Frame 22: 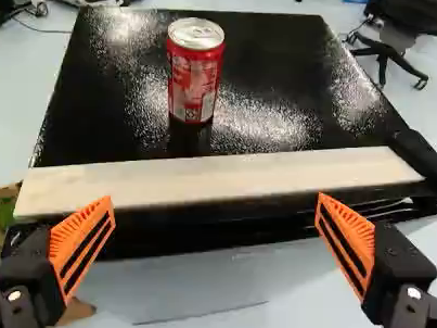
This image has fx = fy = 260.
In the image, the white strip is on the left.
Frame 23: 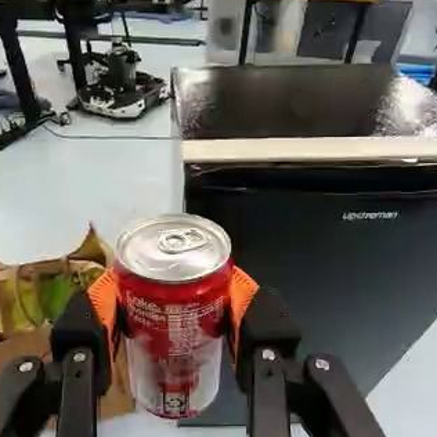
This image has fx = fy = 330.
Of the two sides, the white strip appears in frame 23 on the right.
